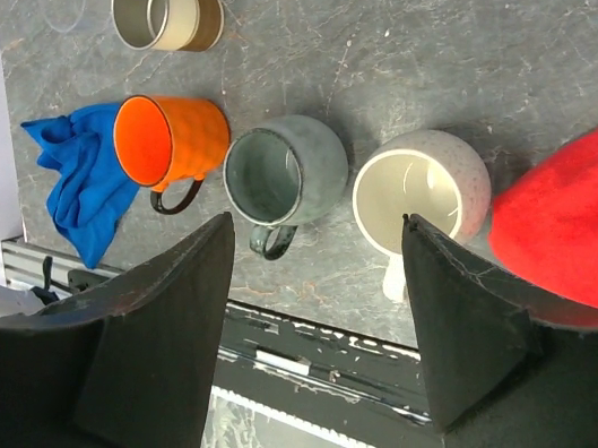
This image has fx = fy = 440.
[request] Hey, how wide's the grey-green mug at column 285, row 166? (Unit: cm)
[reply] 10.5 cm
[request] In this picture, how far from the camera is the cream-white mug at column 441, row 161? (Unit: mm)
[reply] 287 mm
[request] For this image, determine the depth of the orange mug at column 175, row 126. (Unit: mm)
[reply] 410 mm
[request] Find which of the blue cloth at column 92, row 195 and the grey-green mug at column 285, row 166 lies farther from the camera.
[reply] The blue cloth
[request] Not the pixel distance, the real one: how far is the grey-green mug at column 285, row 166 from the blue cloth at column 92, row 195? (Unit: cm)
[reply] 34.0 cm
